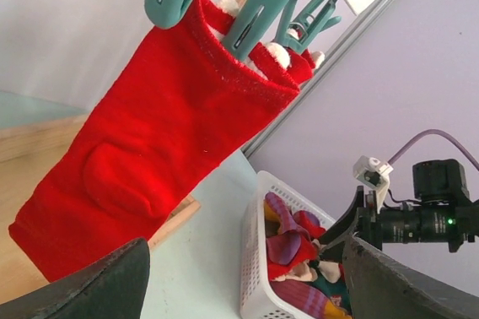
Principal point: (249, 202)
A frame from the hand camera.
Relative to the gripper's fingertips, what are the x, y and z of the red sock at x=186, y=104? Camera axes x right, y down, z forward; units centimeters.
(-3.5, -7.5, 6.1)

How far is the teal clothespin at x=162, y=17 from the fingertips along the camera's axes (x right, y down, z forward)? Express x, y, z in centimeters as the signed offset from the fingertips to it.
(-3.8, -10.1, 1.3)

